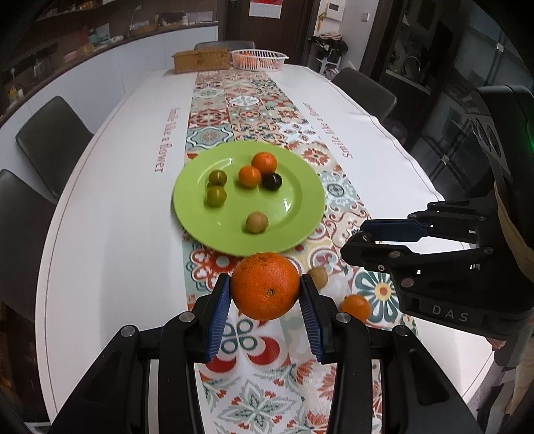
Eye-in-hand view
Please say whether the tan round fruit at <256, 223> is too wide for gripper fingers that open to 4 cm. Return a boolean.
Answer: False
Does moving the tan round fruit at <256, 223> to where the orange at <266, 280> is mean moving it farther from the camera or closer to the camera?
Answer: Closer.
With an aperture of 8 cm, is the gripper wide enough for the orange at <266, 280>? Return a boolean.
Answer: True
